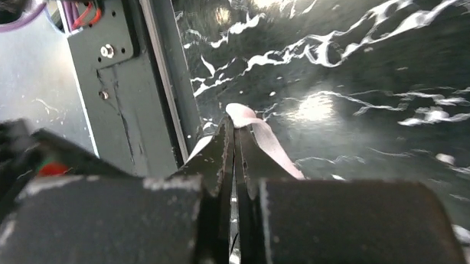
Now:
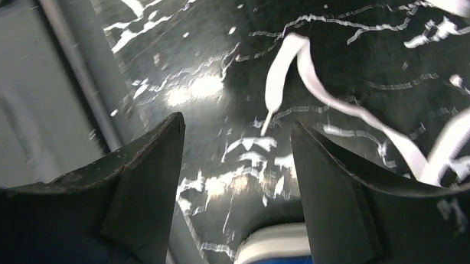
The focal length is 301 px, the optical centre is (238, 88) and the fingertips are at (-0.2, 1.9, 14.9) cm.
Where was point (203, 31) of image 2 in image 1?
[252, 91]
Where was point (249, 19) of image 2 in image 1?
[284, 87]
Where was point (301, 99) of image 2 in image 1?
[317, 150]
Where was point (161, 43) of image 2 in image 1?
[224, 95]
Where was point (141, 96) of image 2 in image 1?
[208, 129]
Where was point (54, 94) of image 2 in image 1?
[154, 117]
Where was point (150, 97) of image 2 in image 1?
[213, 130]
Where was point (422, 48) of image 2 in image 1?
[416, 127]
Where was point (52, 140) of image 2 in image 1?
[147, 148]
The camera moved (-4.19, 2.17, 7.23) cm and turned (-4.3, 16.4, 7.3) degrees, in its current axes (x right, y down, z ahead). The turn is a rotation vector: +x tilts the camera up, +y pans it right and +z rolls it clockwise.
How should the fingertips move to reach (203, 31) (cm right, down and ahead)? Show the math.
In image 1: (252, 91)
Lens distortion: small
With the camera's turn undone = (252, 91) rotated by (4.3, -16.4, -7.3) degrees = (163, 72)
Shift in y = 72 - 31 = 41 px
Pixels from centre = 72 - 88 = -16 px
Depth = (focal length · move down - pixels from centre · move ahead) / shift = (301 · 2.17 - (-16) · 7.23) / 41 = (653.17 - (-115.68)) / 41 = 768.85 / 41 = 18.8 cm
Right of the camera = (x - centre x) · depth / focal length = (203 - 238) · 18.8 / 301 = -2.2 cm
Down from the camera = (y - centre y) · depth / focal length = (31 - 88) · 18.8 / 301 = -3.6 cm
Offset = (right, down, depth) - fingertips = (-2.2, -3.6, 18.8) - (-0.2, 1.9, 14.9) = (-2.0, -5.5, 3.9) cm
Between the fingers? no
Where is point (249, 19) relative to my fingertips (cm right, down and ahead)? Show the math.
In image 1: (284, 87)
Lens distortion: small
With the camera's turn undone = (284, 87) rotated by (4.3, -16.4, -7.3) degrees = (195, 64)
Shift in x = 195 - 249 = -54 px
Pixels from centre = 195 - 238 = -43 px
Depth = (focal length · move right - pixels from centre · move ahead) / shift = (301 · (-4.19) - (-43) · 7.23) / (-54) = (-1261.19 - (-310.89)) / (-54) = -950.3 / (-54) = 17.6 cm
Right of the camera = (x - centre x) · depth / focal length = (249 - 238) · 17.6 / 301 = 0.6 cm
Down from the camera = (y - centre y) · depth / focal length = (19 - 88) · 17.6 / 301 = -4.0 cm
Offset = (right, down, depth) - fingertips = (0.6, -4.0, 17.6) - (-0.2, 1.9, 14.9) = (0.8, -5.9, 2.7) cm
Between the fingers? no
